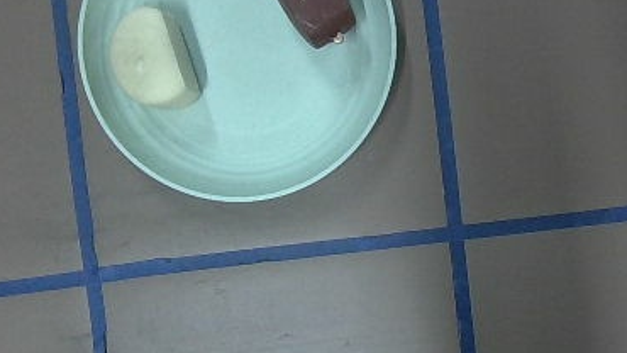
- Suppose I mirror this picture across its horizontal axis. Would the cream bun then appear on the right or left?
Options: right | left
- left
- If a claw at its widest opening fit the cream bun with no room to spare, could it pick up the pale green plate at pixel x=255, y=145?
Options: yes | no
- no
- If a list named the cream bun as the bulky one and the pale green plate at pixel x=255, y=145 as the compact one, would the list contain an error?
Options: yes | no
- yes
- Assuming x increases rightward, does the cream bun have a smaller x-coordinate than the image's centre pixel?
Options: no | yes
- yes
